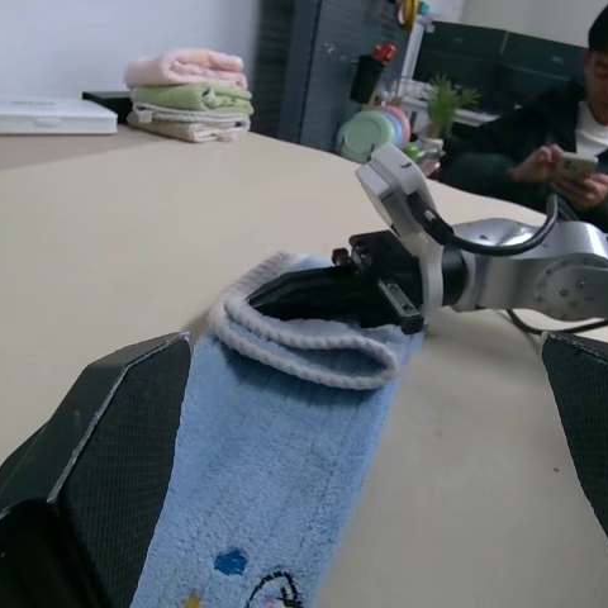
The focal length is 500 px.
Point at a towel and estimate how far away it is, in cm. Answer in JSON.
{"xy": [172, 66], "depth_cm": 71.2}
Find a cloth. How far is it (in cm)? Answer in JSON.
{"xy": [198, 98], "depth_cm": 71.8}
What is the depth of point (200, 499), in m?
0.183
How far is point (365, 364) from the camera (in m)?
0.266
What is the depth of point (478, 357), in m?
0.330
